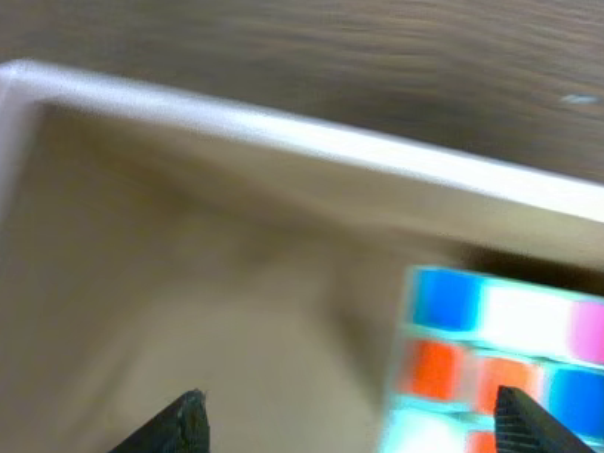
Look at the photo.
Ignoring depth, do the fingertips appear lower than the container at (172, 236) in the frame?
yes
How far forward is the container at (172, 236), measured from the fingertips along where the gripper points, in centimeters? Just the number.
11.8
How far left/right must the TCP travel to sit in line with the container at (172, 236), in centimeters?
left: 7.2
